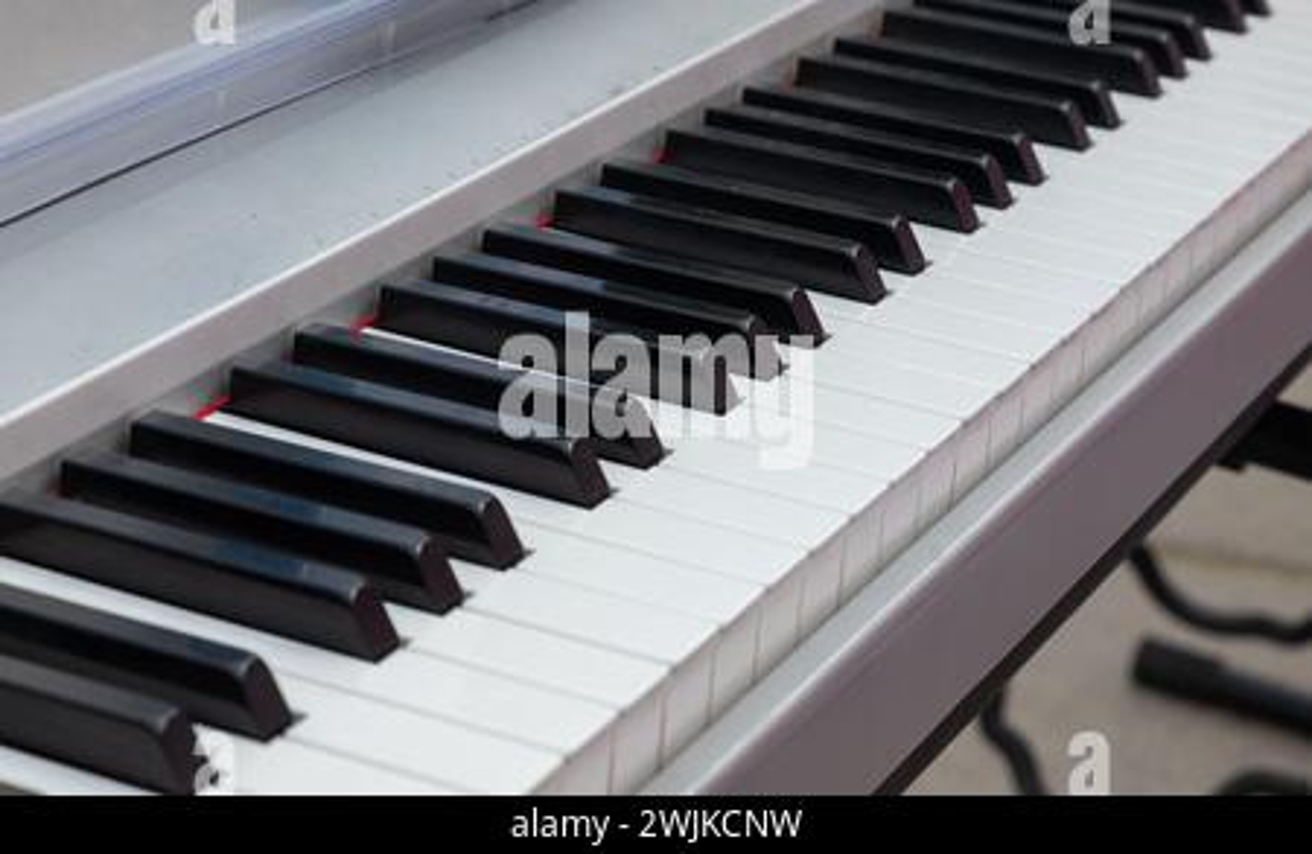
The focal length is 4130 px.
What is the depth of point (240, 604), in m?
0.821
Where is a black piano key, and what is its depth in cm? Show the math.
Pixel: (275, 526)
Endpoints: (65, 464), (459, 584)
Apparent span = sqrt((459 - 65)^2 + (584 - 464)^2) = 412 px
Actual span ≈ 8.4 cm
Distance from the camera = focal length * actual span / apparent span = 4130 * 8.4 / 412 = 84.2 cm
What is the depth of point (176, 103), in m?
0.974
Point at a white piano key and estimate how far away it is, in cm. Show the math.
Pixel: (625, 616)
Endpoints: (217, 418), (794, 633)
Apparent span = sqrt((794 - 217)^2 + (633 - 418)^2) = 616 px
Actual span ≈ 12.8 cm
Distance from the camera = focal length * actual span / apparent span = 4130 * 12.8 / 616 = 85.8 cm
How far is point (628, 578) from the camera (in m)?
0.848
